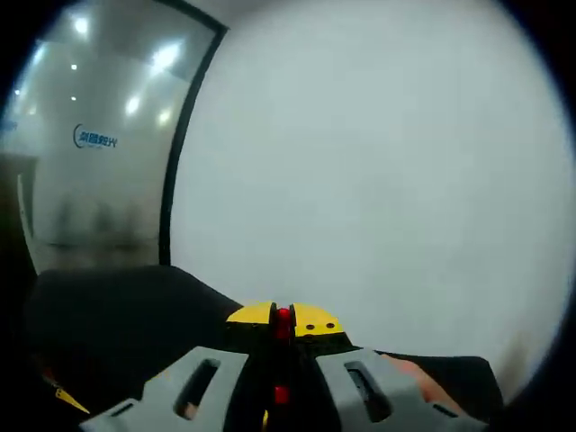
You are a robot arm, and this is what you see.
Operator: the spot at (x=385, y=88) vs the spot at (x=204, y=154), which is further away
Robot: The spot at (x=204, y=154)
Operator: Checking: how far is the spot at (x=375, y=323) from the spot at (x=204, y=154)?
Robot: 774 millimeters
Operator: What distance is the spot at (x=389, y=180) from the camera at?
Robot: 341 millimeters
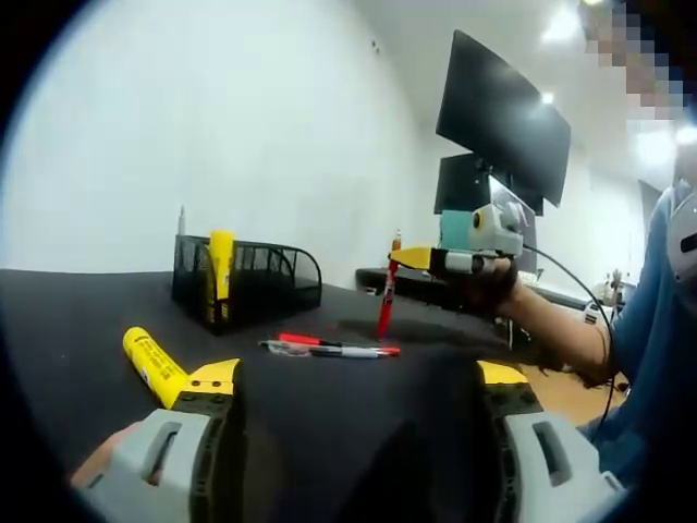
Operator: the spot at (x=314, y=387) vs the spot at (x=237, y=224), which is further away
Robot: The spot at (x=237, y=224)
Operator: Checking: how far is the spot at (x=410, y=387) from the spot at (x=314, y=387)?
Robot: 84 millimeters
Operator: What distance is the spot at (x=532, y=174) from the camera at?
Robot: 515 millimeters
